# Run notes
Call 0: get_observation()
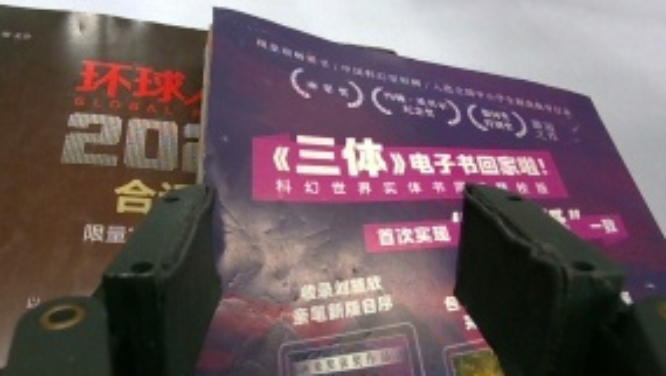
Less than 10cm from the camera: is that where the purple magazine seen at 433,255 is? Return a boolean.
false
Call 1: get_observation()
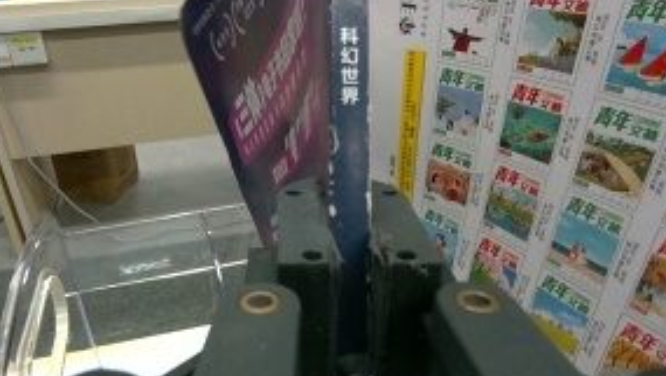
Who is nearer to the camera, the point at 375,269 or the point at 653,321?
point at 375,269
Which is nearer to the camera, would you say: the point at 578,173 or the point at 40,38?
point at 578,173
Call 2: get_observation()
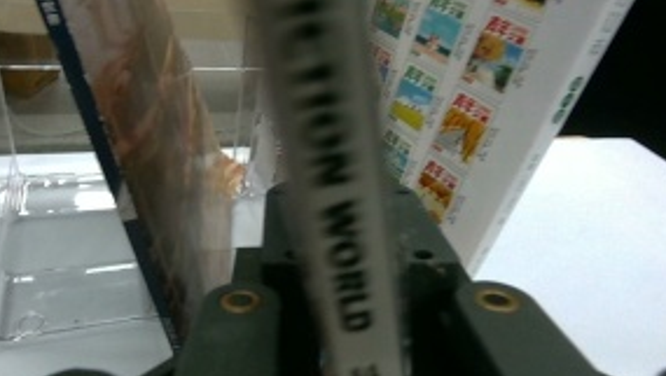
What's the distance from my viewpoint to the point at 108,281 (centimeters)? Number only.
28.3
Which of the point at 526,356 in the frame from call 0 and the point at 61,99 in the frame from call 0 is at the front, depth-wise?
point at 526,356 in the frame from call 0
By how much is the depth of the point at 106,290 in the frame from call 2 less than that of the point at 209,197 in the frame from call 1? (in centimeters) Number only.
155.5
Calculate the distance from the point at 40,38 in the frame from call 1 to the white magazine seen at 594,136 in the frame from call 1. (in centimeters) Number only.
136.4
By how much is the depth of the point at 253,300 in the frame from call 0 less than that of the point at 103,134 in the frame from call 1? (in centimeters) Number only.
124.8
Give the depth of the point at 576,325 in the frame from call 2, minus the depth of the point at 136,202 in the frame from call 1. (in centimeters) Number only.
-144.9
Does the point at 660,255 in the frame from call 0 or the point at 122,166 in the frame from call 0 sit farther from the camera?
point at 660,255 in the frame from call 0
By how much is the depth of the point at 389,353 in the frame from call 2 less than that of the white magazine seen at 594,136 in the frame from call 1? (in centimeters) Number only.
12.5
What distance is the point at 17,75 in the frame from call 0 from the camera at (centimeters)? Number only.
17.8
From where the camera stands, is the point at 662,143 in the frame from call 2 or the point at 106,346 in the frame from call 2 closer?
point at 106,346 in the frame from call 2
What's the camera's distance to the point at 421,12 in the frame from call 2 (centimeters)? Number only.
24.9
